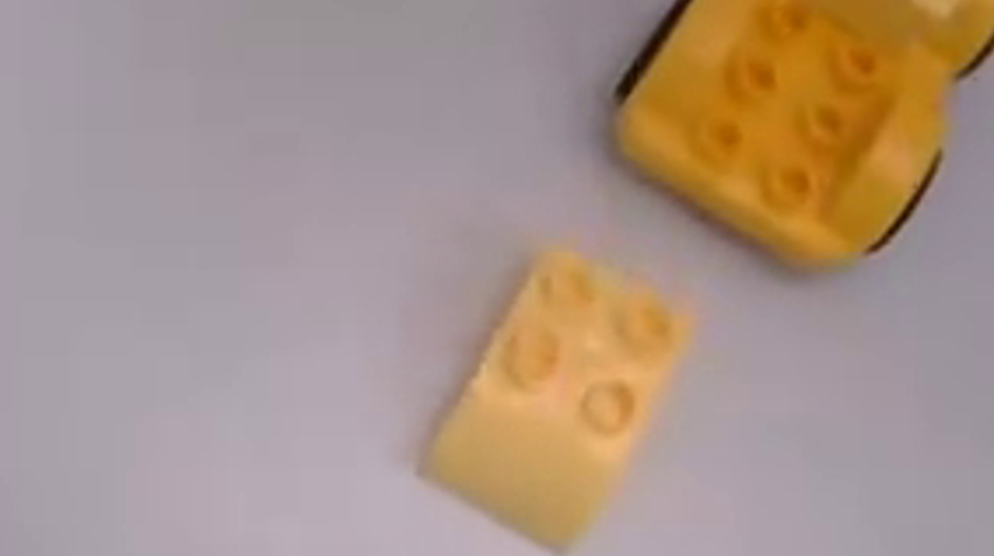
- I want to know how far the loose sloped block at x=558, y=393 is from the camera.
- 245 mm, roughly.
- Compute the real length of the loose sloped block at x=558, y=393.
- Around 51 mm long.
- distance camera the car at x=820, y=43
- It's roughly 279 mm from the lens.
- To grasp the loose sloped block at x=558, y=393, what opening width is needed?
- I'd say 33 mm.
